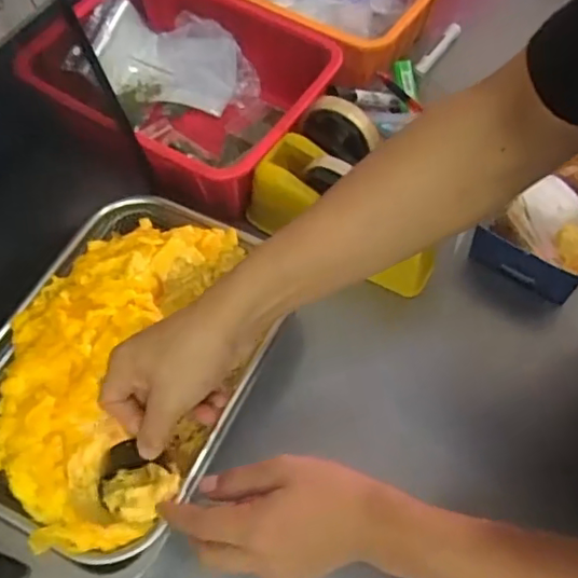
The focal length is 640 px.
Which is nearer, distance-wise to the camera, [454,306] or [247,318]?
[247,318]

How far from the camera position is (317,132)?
0.670m

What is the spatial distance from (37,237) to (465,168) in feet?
1.781

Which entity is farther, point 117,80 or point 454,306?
point 117,80

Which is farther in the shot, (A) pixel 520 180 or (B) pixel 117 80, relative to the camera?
(B) pixel 117 80

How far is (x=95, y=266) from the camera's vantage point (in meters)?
0.556

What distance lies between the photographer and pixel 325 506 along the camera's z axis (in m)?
0.430

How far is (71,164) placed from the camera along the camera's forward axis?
29.12 inches

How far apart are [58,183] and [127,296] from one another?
28.4cm

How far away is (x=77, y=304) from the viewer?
0.531m

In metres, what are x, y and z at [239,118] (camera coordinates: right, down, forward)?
(-0.058, -0.202, 0.746)

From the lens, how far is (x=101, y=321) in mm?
520

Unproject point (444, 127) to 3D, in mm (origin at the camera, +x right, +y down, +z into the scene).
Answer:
(101, -104, 403)

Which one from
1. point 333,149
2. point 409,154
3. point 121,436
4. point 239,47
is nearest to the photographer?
point 409,154

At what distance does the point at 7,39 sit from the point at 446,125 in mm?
478

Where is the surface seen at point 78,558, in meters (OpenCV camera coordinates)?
(-0.150, 0.192, 0.468)

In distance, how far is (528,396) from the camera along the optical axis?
0.670 m

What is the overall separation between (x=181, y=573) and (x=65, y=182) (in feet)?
1.461

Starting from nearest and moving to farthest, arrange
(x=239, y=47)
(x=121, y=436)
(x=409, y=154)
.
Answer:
(x=409, y=154), (x=121, y=436), (x=239, y=47)

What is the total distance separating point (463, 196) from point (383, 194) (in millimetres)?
54

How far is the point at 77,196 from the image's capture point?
2.517 ft

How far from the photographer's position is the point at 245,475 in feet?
1.483

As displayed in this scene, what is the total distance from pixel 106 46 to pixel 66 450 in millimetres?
486
